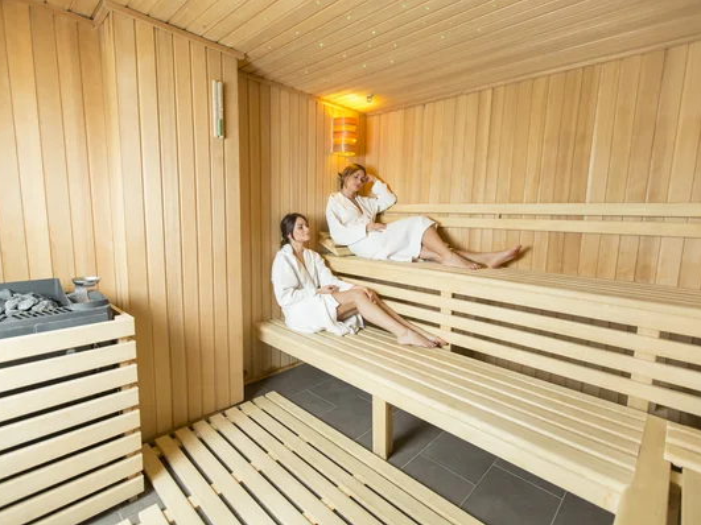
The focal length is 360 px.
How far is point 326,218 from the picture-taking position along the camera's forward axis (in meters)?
3.06

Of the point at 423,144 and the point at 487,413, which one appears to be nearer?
the point at 487,413

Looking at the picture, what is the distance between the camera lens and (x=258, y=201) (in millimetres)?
2658

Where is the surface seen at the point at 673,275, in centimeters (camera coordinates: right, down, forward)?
(177, 7, 202)

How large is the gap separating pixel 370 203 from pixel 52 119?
2.18m

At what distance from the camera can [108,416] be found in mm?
1552

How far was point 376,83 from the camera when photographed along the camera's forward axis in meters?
2.58

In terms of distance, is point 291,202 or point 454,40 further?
point 291,202

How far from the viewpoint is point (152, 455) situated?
1801 mm

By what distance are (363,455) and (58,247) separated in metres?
1.89

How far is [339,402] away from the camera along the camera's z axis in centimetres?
245

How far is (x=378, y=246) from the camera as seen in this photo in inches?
108

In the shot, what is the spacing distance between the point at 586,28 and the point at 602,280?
4.44ft

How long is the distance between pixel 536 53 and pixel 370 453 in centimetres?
241

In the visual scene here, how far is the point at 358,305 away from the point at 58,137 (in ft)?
6.11

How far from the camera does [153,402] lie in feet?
6.43

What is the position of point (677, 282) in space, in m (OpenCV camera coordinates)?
(1.79, 0.11, 2.02)

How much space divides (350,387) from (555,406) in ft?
4.83

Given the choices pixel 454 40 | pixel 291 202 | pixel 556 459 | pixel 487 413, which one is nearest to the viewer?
pixel 556 459

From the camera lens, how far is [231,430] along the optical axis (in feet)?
6.65

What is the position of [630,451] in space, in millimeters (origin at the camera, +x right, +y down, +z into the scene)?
(960, 651, 1263)

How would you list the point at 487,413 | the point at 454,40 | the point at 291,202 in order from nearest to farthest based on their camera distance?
the point at 487,413 < the point at 454,40 < the point at 291,202
